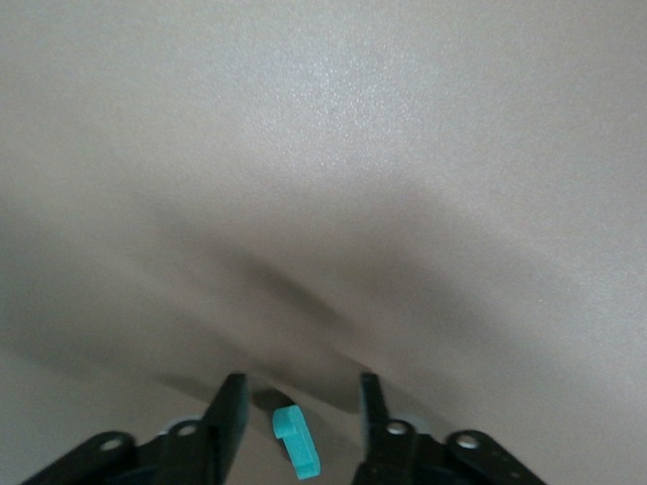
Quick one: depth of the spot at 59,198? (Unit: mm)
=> 148 mm
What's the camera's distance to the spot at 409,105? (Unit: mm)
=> 137 mm
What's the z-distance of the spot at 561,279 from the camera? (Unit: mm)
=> 146 mm
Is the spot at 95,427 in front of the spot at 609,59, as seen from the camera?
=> no
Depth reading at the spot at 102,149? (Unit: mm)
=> 144 mm
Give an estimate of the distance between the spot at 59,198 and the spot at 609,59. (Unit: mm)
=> 203 mm
